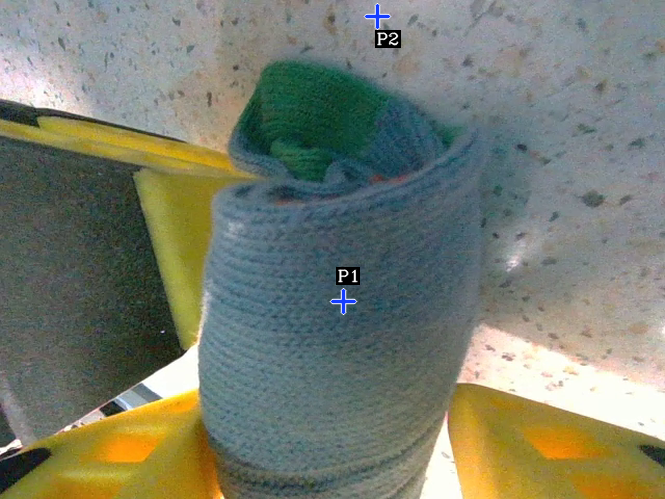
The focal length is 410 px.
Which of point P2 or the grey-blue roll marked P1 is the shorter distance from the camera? grey-blue roll marked P1
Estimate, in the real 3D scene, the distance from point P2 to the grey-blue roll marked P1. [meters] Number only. 0.06
